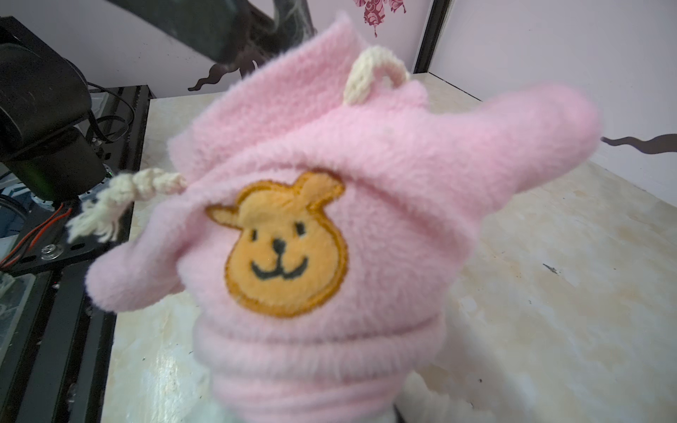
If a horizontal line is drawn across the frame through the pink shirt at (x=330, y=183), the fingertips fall below it.
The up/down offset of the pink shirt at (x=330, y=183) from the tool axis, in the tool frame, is 6.7 cm up.
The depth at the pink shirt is 5.3 cm.
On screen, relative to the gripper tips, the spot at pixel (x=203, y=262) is higher.
